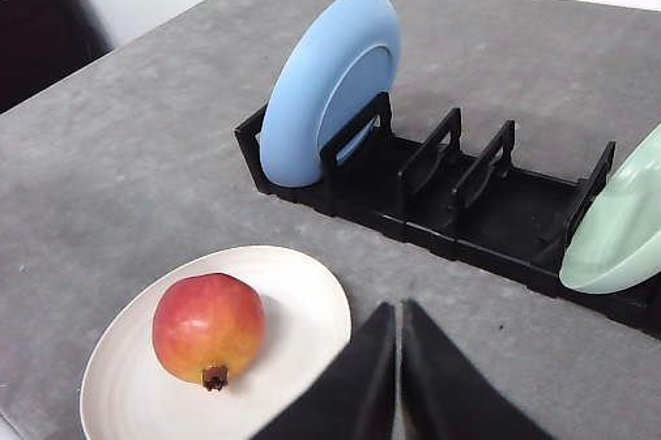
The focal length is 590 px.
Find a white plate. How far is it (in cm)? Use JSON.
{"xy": [154, 426], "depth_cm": 42.2}
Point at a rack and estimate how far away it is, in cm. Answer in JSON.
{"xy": [485, 213], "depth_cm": 53.0}
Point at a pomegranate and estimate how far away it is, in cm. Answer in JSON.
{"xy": [209, 315], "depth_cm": 41.6}
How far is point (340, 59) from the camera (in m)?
0.47
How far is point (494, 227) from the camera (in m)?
0.52
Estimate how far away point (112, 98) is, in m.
0.81
